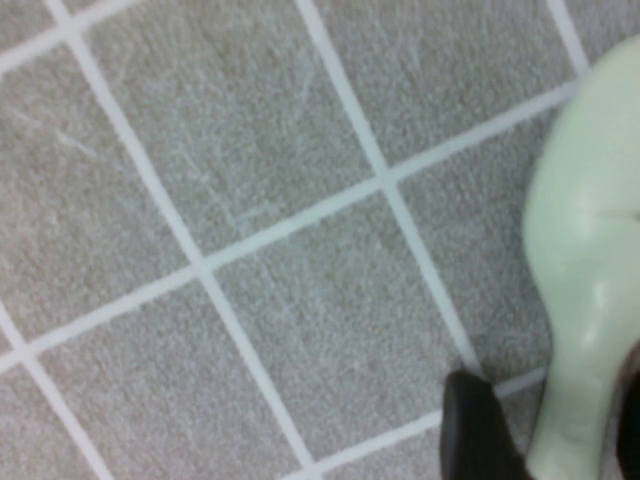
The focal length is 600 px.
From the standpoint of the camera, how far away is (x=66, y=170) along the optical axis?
11.5 cm

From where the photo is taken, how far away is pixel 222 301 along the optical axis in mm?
120

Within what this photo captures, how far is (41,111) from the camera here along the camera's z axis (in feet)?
0.370

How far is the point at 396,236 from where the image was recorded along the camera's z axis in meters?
0.118

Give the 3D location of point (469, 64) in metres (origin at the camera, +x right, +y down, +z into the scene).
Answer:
(0.028, -0.035, 0.112)

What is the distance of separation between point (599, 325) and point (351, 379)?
0.156ft

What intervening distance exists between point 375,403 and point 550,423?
34mm

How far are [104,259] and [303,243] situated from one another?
0.127 ft

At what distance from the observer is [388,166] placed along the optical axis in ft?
0.378

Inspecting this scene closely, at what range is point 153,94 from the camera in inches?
4.43

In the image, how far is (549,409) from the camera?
0.392 ft

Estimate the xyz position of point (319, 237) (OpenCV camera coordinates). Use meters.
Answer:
(0.000, -0.003, 0.117)

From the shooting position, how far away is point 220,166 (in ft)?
0.376

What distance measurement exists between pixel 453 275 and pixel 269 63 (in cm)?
5.3

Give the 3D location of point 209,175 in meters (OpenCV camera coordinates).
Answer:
(-0.021, -0.015, 0.115)

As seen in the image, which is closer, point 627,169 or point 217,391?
point 627,169

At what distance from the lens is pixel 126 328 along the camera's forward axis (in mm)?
121

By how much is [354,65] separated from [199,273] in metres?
0.049

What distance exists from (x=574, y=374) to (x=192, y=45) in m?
0.094

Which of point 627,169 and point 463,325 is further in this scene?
point 463,325

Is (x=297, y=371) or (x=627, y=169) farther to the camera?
(x=297, y=371)
